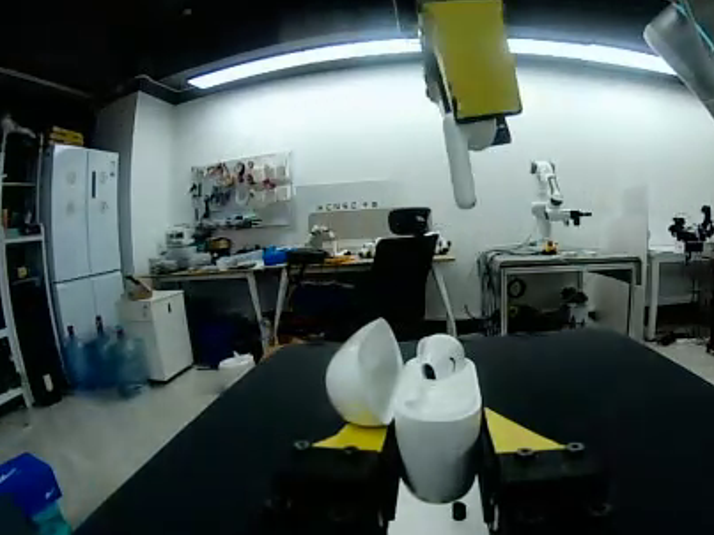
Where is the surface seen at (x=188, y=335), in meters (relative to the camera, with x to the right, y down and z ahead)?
(-1.385, 0.527, 2.780)

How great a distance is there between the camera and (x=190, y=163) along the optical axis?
11.699 feet

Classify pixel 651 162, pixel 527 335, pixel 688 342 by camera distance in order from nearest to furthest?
pixel 527 335 → pixel 688 342 → pixel 651 162

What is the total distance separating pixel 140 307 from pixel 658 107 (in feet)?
15.743

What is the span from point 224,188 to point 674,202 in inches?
171.28

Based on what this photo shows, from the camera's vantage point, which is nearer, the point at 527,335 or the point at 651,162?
the point at 527,335

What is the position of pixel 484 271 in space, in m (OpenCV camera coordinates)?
(0.931, 0.032, 2.629)

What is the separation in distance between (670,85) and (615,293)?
2346 millimetres

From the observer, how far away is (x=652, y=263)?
7.272 feet

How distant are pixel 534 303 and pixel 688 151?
2294mm

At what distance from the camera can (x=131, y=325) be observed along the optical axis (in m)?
2.358

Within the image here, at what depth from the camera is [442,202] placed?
3046 millimetres

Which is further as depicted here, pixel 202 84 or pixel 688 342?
pixel 202 84

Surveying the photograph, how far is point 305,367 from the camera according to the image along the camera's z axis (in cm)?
61.8

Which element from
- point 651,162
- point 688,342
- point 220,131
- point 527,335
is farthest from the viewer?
point 220,131

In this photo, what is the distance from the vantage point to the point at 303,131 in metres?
3.278

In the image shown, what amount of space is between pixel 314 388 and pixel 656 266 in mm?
2892

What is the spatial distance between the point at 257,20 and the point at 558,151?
297.5 cm

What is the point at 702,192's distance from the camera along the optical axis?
2440 mm

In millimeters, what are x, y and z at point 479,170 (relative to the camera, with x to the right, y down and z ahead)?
(1008, -827, 2965)

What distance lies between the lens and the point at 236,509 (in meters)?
0.267

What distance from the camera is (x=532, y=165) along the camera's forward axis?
264.5 cm

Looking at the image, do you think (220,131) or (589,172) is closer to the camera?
(589,172)
